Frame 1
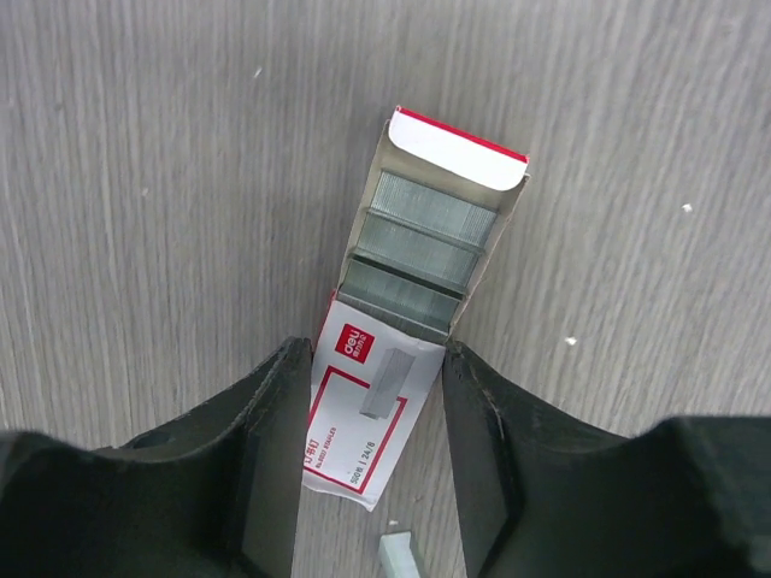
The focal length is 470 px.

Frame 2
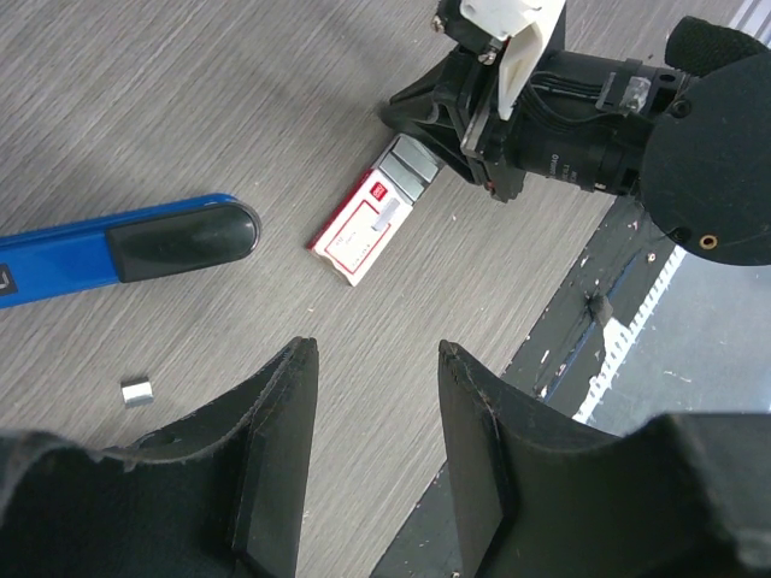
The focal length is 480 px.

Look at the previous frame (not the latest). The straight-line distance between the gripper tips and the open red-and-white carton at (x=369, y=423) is 23 millimetres.
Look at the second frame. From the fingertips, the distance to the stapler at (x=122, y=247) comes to 127 millimetres.
